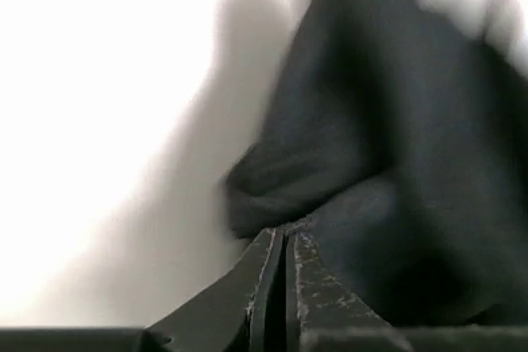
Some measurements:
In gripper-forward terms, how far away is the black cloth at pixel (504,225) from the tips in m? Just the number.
0.036
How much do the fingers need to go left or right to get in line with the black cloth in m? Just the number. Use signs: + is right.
+0.086
